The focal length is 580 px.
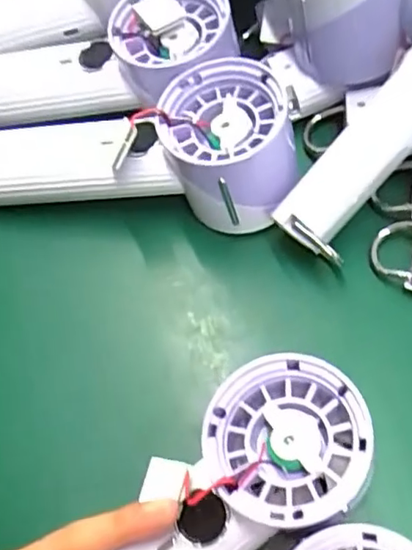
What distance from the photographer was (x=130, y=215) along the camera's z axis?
32.5cm

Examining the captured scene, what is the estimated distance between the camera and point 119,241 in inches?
12.94

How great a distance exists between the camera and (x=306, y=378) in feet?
0.73

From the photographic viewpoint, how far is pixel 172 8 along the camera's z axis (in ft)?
1.02

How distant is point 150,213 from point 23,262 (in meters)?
0.08

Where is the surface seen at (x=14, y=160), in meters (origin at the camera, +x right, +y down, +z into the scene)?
(-0.106, -0.063, 0.344)

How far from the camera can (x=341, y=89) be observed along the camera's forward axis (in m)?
0.33

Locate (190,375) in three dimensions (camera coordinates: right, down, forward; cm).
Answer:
(-0.7, 5.0, 28.3)

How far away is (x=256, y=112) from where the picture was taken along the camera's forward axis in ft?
0.94

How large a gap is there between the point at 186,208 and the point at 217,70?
7.0 cm

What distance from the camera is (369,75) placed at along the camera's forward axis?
1.062ft

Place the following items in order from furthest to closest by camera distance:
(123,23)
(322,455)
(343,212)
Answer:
(123,23) → (343,212) → (322,455)

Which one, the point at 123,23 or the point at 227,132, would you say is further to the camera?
the point at 123,23

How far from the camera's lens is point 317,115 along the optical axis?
1.112ft

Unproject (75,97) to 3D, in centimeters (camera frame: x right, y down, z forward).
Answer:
(-6.8, -9.4, 32.8)

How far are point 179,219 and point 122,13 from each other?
0.353 ft

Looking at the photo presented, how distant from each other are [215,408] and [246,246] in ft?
0.39

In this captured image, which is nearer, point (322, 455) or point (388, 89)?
point (322, 455)

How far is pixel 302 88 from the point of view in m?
0.33

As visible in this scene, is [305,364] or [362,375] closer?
[305,364]

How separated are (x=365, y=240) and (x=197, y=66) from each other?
12.0 centimetres

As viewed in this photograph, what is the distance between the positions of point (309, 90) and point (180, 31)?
0.247 ft

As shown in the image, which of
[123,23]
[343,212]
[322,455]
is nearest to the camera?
[322,455]
